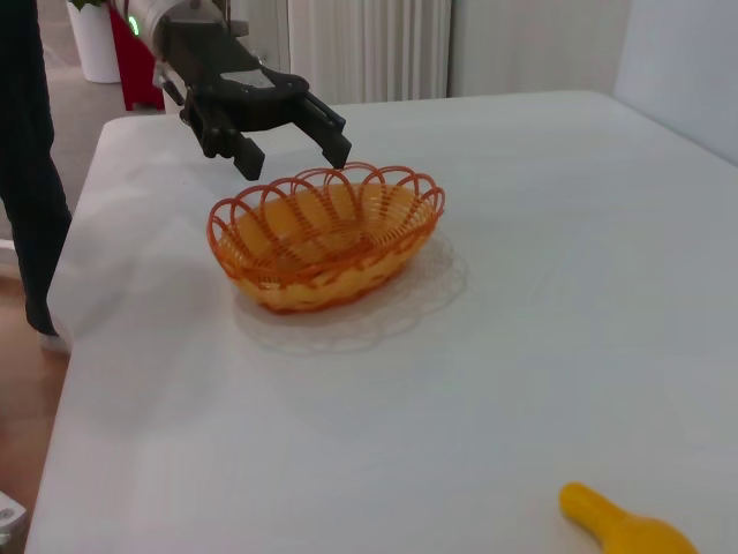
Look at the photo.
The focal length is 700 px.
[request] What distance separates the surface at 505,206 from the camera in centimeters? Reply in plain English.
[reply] The depth of the surface at 505,206 is 56.4 centimetres.
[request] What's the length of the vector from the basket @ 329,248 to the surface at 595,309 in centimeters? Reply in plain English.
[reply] A straight line from the basket @ 329,248 to the surface at 595,309 would be 18.4 centimetres long.
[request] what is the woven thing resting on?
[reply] the basket is on the white table.
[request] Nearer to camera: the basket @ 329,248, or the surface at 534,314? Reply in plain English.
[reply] For the basket @ 329,248 versus the surface at 534,314, closer to the camera is the surface at 534,314.
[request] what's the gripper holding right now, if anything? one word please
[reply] nothing
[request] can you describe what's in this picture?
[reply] a black robot gripper hovers near an orange woven basket on a white table, with a yellow object at the bottom edge and someone's dark-trousered leg on the left.
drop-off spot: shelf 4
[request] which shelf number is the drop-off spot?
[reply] shelf 4
